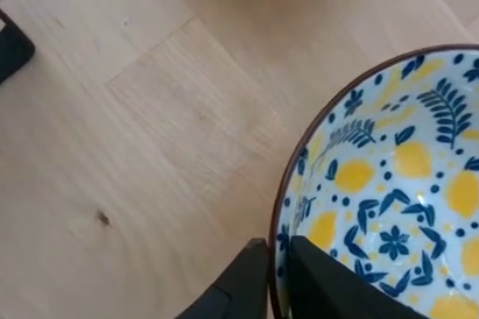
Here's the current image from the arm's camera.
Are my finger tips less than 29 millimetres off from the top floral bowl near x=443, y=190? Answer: No
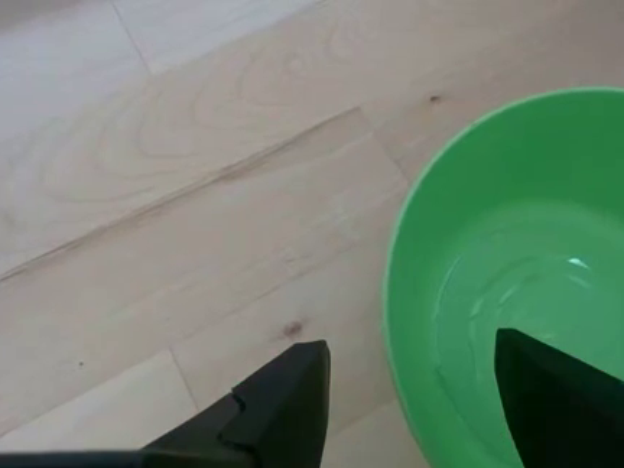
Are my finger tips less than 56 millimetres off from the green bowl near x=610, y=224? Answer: No
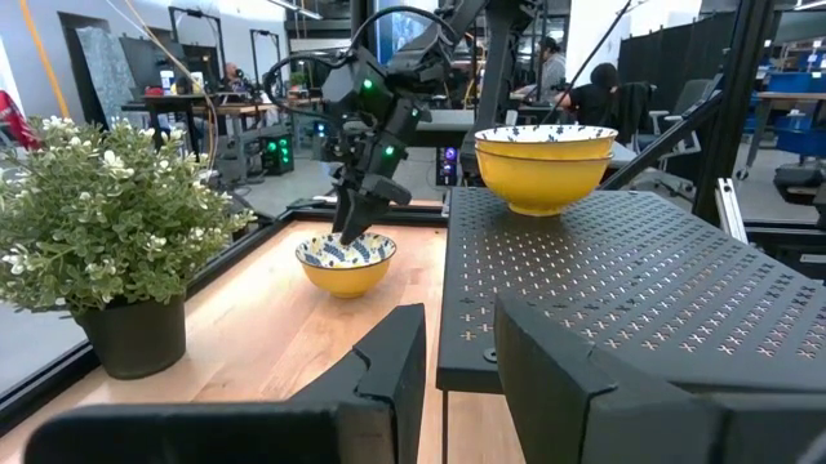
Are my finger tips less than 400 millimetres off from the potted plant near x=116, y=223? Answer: Yes
